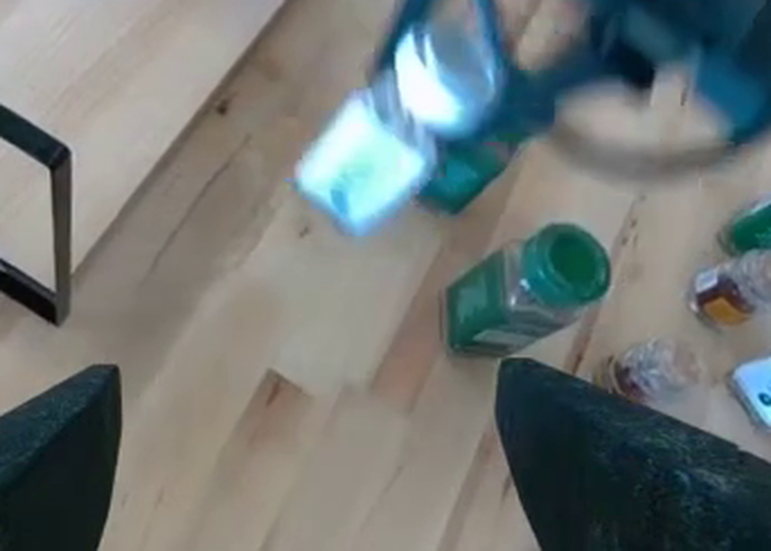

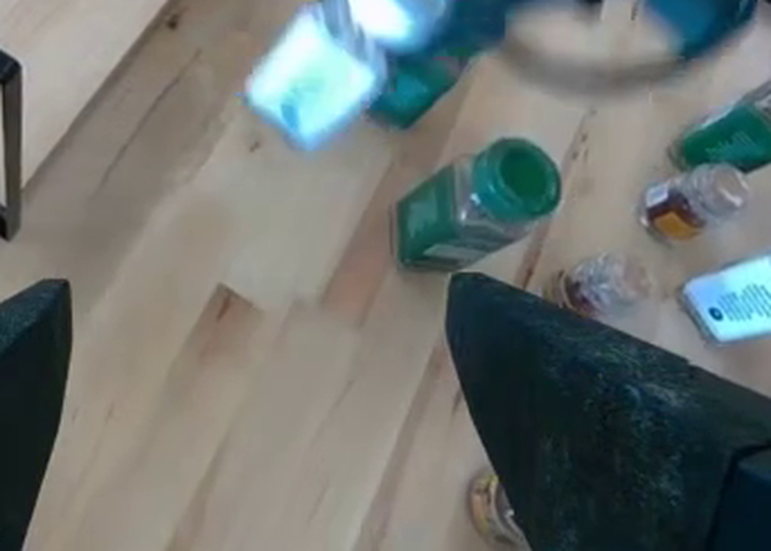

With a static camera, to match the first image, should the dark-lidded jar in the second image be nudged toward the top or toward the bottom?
Toward the bottom.

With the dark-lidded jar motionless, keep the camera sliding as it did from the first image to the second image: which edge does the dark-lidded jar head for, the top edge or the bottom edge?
The top edge.

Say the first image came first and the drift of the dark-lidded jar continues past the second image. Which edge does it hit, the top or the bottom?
The top.

